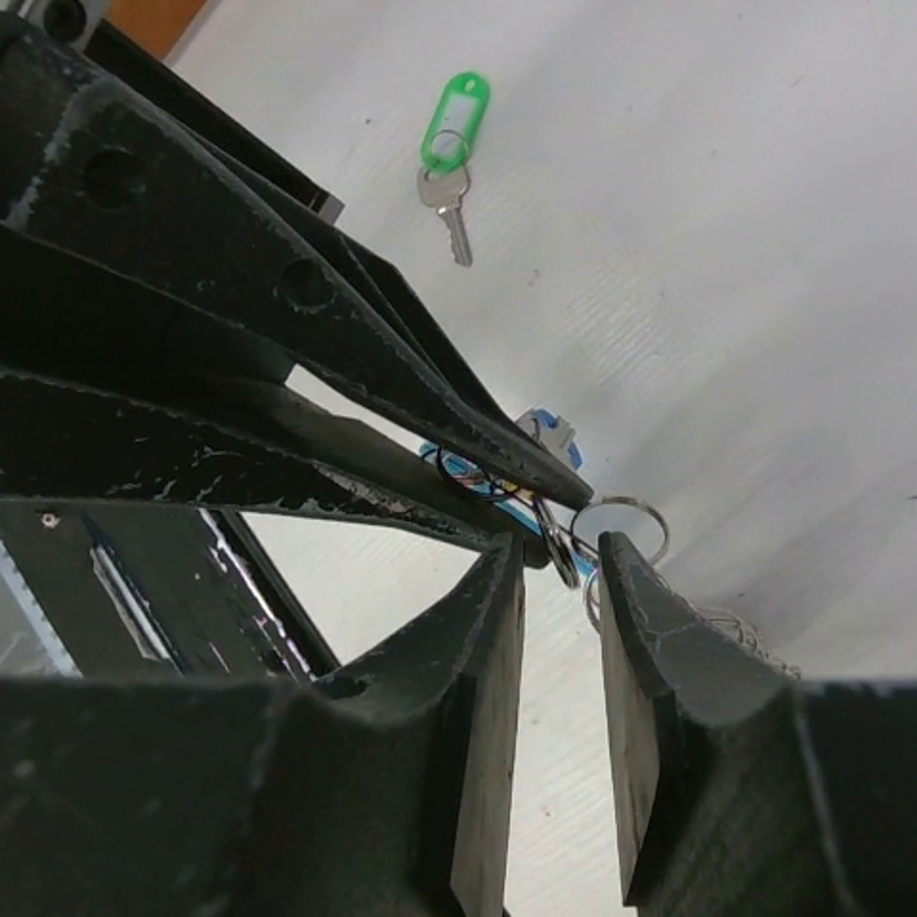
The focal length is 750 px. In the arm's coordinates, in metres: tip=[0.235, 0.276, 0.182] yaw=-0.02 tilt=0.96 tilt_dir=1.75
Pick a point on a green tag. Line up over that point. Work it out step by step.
Green tag: at (467, 94)
Where the gripper would land: (671, 517)
Gap right in the picture: about -0.093 m
Gap up in the picture: about 0.193 m
Picture right, in the arm's axes = (cos(yaw), sin(yaw)) = (cos(-0.02), sin(-0.02)) = (1.000, -0.020)
Picture up, in the arm's axes = (-sin(yaw), cos(yaw)) = (0.020, 1.000)
Move = gap right * picture right + gap up * picture up = -0.093 * (1.000, -0.020) + 0.193 * (0.020, 1.000) = (-0.089, 0.195) m
New position = tip + move = (0.235, 0.276) + (-0.089, 0.195) = (0.146, 0.471) m
Length of the move = sqrt((-0.089)^2 + 0.195^2) = 0.214 m
Lined up already (within 0.02 m)? 0.214 >= 0.02, so no
